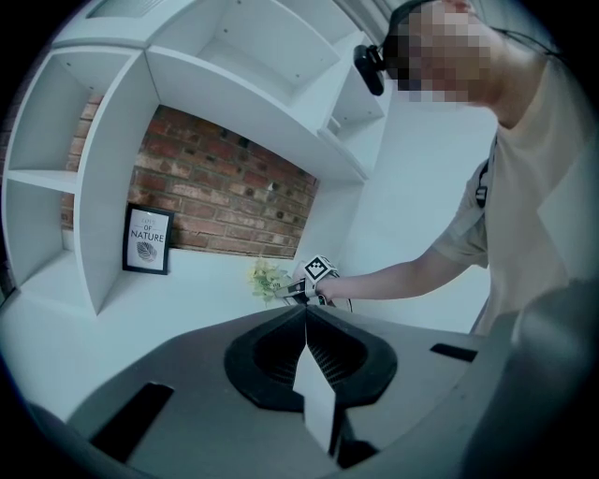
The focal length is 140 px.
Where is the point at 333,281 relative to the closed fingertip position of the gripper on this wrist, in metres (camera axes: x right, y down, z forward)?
(0.081, 0.063, 0.267)

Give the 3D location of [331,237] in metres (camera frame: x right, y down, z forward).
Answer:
(0.122, -0.008, 0.559)

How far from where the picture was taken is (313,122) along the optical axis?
28.6 centimetres

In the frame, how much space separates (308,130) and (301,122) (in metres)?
0.025

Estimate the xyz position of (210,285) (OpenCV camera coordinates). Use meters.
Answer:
(-0.319, 0.163, 0.432)

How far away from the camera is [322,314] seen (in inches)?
3.53

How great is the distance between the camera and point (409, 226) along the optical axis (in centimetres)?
47.6

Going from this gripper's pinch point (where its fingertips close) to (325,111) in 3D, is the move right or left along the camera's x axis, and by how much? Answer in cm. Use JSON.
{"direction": "right", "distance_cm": 5.0}

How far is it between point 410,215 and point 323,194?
0.380 meters

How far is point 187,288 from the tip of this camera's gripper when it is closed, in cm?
45.9

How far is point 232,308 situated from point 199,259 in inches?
7.76

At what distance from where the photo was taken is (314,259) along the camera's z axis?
16.12 inches

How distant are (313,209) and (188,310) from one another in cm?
61.3

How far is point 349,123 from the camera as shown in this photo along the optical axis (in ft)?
1.753

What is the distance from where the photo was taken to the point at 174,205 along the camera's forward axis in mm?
375

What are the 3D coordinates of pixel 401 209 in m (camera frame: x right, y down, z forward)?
(0.401, -0.121, 0.491)

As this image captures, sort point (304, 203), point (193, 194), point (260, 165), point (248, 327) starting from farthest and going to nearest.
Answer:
point (304, 203)
point (260, 165)
point (193, 194)
point (248, 327)

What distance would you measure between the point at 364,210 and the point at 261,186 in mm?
427

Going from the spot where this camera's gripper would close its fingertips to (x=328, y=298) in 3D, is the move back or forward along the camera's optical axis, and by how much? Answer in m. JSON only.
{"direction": "forward", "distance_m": 0.271}

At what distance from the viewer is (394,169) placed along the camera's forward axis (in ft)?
1.674

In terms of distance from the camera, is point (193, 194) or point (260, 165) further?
point (260, 165)

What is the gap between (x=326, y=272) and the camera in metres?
0.382

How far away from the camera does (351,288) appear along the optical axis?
348 millimetres

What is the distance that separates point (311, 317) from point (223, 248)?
544 millimetres

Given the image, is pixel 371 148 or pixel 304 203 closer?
pixel 371 148

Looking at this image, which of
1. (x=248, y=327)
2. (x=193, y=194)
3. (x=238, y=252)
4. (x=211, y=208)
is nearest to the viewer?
(x=248, y=327)

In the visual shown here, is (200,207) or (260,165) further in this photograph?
(260,165)
